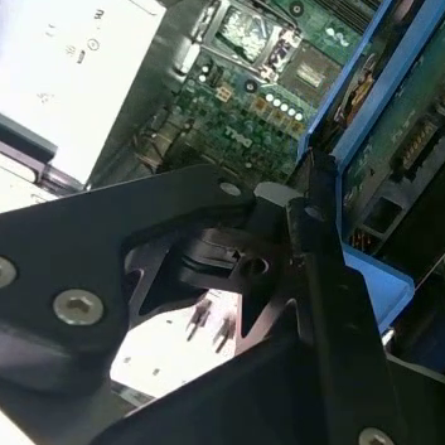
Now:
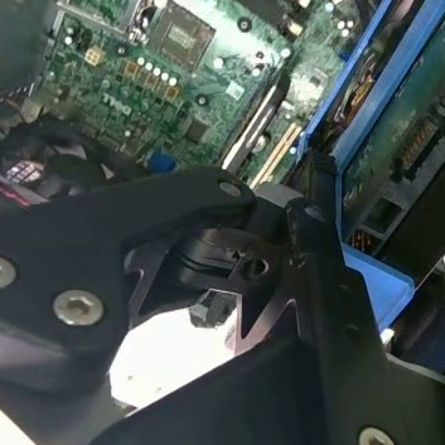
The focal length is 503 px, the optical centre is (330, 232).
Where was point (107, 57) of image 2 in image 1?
[235, 92]
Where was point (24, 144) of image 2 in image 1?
hidden
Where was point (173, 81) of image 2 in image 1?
[299, 116]
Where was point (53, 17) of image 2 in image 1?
[183, 54]
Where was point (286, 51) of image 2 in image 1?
hidden
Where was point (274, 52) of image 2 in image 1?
hidden
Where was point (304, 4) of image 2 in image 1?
hidden
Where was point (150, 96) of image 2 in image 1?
[272, 129]
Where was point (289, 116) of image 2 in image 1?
hidden
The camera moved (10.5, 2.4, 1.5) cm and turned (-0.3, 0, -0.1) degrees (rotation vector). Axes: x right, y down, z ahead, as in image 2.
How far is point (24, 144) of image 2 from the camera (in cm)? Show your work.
Same point in image 1: hidden, so can't triangulate
Depth ≈ 35.5 cm
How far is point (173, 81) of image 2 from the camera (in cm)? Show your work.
Same point in image 1: (299, 116)
Lens distortion: small
Without the rotation = (299, 116) rotated by (0.3, 0, 0.1) degrees = (299, 113)
Shift in x = 299 − 173 = 126 px
Pixels from centre = 299 − 330 = -31 px
Depth = (focal length × move right − pixels from centre × move ahead) / shift = (503 × 10.5 − (-31) × 1.5) / 126 = (5281.5 − (-46.5)) / 126 = 5328 / 126 = 42.3 cm
